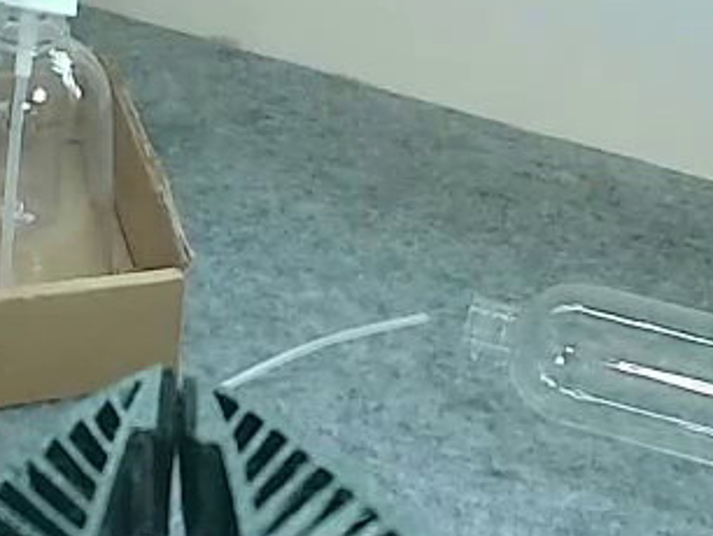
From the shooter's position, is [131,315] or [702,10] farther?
[702,10]

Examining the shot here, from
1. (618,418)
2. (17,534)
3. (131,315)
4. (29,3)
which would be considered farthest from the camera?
(618,418)

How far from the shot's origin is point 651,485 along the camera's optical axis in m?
0.302

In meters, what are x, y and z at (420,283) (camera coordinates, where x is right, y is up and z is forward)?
(0.022, -0.005, 0.367)

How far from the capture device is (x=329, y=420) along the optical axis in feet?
1.001

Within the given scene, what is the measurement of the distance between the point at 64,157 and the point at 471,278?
15.4cm

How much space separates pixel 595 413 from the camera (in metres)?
0.323

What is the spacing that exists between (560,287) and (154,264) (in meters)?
0.144

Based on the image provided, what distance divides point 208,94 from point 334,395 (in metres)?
0.199

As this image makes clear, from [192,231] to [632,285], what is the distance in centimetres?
15.7

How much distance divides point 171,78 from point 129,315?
21.5cm

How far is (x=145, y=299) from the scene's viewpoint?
28.4 centimetres

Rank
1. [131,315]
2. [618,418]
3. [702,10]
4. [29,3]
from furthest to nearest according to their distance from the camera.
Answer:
[702,10]
[618,418]
[131,315]
[29,3]

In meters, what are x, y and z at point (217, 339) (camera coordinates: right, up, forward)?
(-0.043, -0.022, 0.327)

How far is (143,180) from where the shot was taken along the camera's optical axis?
32.8 cm

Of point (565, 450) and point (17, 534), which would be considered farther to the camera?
point (565, 450)

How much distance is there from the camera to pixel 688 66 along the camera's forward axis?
17.14 inches

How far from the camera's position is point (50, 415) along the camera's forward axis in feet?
0.955

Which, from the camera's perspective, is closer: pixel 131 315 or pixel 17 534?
pixel 17 534

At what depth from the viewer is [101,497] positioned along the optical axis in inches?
4.09

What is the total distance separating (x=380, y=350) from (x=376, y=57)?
0.635 feet

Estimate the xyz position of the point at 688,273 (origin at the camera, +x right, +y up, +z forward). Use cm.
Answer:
(11.8, -0.2, 39.2)

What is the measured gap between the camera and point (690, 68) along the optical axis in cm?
43.6
